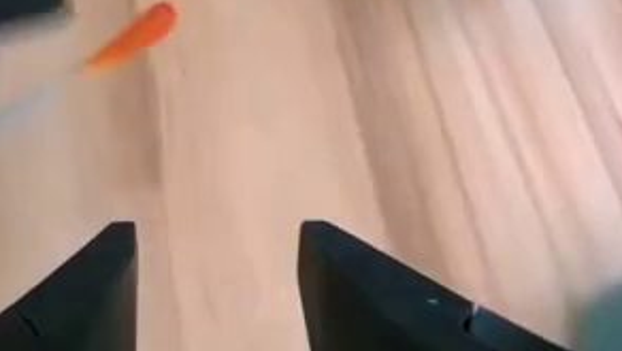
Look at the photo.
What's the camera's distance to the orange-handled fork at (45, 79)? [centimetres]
32.5 centimetres.
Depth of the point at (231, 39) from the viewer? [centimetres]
Roughly 37.3 centimetres from the viewpoint.
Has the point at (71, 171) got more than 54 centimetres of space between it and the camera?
Nope
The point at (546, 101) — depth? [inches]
The camera is 17.1 inches from the point at (546, 101).
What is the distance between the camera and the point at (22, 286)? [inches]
11.3 inches from the camera.
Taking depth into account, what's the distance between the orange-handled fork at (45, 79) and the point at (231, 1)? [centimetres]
My estimate is 11.6 centimetres.
